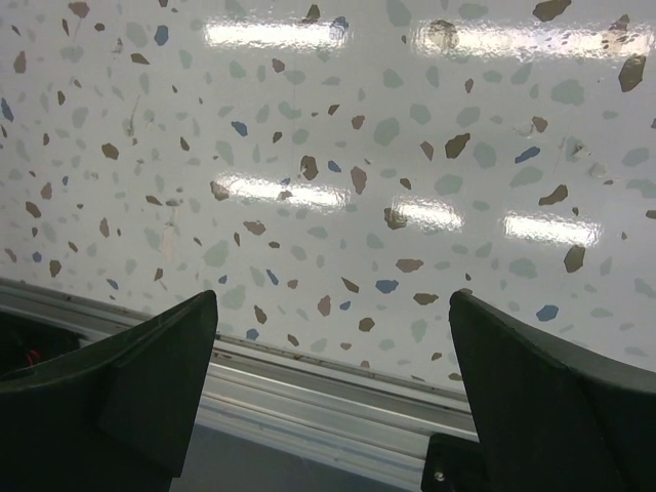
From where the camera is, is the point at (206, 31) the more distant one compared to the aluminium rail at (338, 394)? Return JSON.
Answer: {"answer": false}
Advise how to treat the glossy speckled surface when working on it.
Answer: Avoid dragging hard or sharp things across it, so the shiny finish doesn't get scratched.
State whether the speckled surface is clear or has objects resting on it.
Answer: Clear, with nothing resting on it
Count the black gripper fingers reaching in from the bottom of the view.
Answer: There are two black gripper fingers.
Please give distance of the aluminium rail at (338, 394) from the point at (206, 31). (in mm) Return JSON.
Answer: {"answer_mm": 327}
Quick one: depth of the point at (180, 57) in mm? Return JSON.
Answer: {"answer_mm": 315}
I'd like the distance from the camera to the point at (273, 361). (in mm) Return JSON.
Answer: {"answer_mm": 394}
